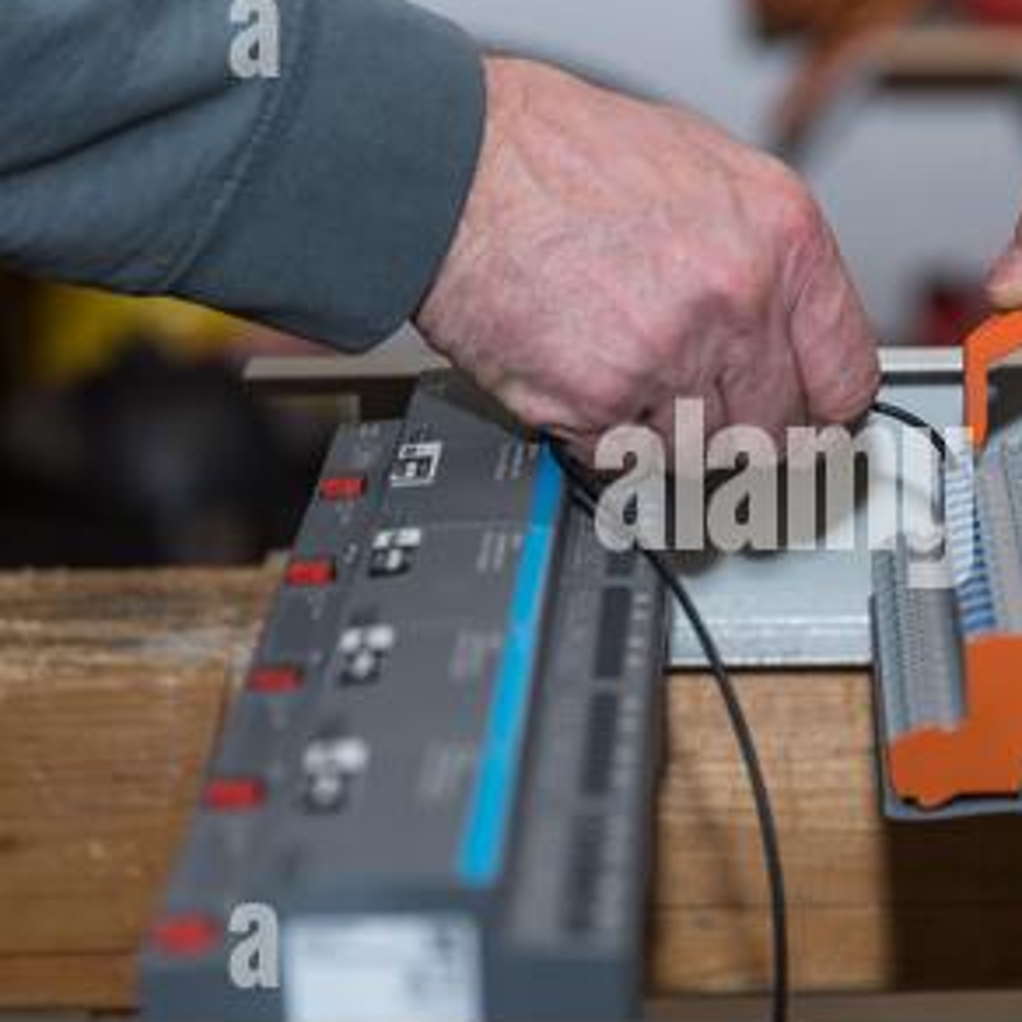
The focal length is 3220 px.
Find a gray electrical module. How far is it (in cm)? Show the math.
Pixel: (428, 754)
Endpoints: (351, 1020), (519, 432)
Apparent size = √((519 − 351)² + (1020 − 432)²) = 612 px
Real size ≈ 12.8 cm
Depth = focal length × real size / apparent size = 3220 × 12.8 / 612 = 67.3 cm
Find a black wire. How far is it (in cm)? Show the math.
Pixel: (736, 733)
Endpoints: (554, 446), (785, 1020)
Apparent size = √((785 − 554)² + (1020 − 446)²) = 619 px
Real size ≈ 15.1 cm
Depth = focal length × real size / apparent size = 3220 × 15.1 / 619 = 78.5 cm
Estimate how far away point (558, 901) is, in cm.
64.0
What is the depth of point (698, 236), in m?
0.784
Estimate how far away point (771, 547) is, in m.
0.851
